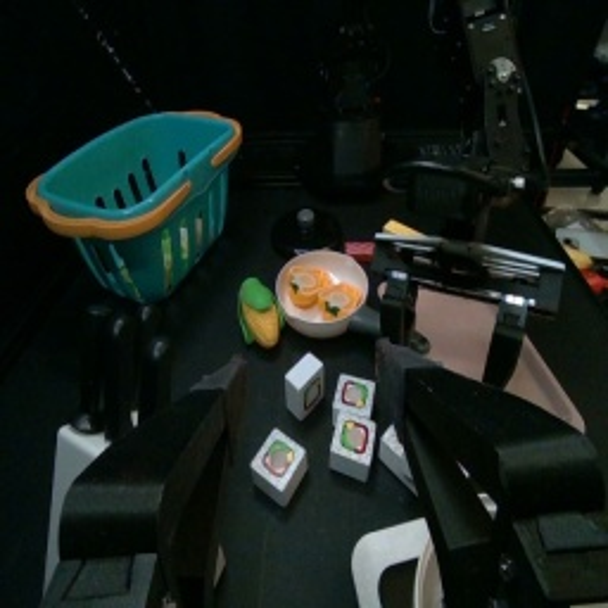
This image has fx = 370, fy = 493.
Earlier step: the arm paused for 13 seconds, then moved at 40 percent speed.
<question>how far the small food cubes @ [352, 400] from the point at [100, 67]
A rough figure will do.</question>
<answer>70cm</answer>
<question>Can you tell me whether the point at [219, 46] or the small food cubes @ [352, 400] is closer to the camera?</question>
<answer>the small food cubes @ [352, 400]</answer>
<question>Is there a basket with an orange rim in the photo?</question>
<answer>Yes, on the left</answer>
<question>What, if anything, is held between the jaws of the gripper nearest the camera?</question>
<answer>Nothing</answer>
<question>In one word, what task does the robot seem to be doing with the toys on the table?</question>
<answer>Sorting</answer>
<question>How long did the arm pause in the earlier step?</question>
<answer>13 seconds</answer>
